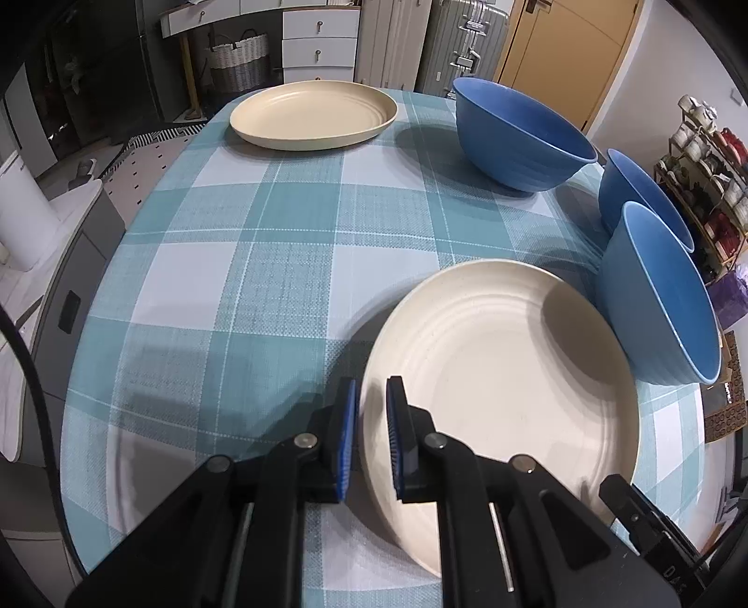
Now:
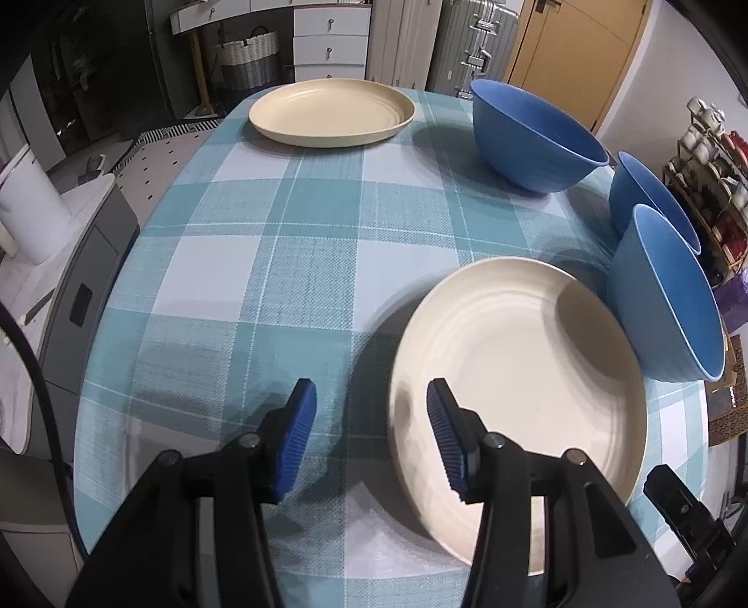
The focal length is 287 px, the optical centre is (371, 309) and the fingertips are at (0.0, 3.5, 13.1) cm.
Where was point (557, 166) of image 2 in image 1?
[544, 165]
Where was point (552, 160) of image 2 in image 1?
[539, 158]
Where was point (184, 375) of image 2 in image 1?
[162, 384]
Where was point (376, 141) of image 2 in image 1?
[356, 142]
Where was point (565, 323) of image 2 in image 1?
[552, 326]
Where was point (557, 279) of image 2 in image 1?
[543, 281]
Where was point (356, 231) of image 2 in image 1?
[332, 235]
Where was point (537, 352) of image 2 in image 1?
[521, 357]
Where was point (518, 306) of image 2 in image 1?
[501, 310]
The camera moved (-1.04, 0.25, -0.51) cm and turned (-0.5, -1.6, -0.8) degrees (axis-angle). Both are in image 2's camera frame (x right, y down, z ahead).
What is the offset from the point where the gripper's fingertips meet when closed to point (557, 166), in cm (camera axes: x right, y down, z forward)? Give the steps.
Match in image 1: (544, 165)
Lens distortion: too large to triangulate
Depth by eye: about 19.1 cm
Right of the camera: about 16.4 cm
Down from the camera: about -12.7 cm
From the fingertips = (right, down, depth) - fingertips = (16.4, -12.7, 19.1) - (0.0, 3.5, 13.1) = (16.4, -16.2, 6.0) cm
Would closing now pinch that exact spot? no
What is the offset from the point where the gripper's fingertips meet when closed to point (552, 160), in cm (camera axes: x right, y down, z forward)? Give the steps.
Match in image 1: (539, 158)
Lens distortion: too large to triangulate
Depth by eye: about 18.6 cm
Right of the camera: about 15.7 cm
Down from the camera: about -12.9 cm
From the fingertips = (right, down, depth) - fingertips = (15.7, -12.9, 18.6) - (0.0, 3.5, 13.1) = (15.7, -16.4, 5.5) cm
Would closing now pinch that exact spot? no
